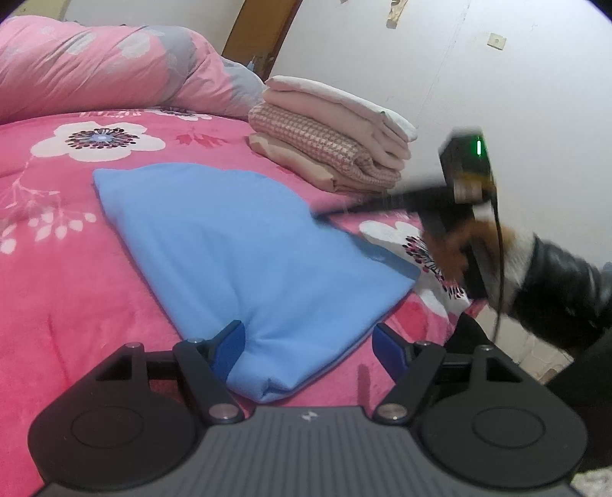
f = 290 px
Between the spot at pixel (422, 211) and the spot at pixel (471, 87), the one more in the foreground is the spot at pixel (422, 211).
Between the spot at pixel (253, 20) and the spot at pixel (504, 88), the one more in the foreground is the spot at pixel (504, 88).
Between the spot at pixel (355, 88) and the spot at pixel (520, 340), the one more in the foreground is the spot at pixel (520, 340).
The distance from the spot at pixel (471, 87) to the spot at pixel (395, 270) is 1293 millimetres.
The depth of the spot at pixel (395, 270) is 273 millimetres.
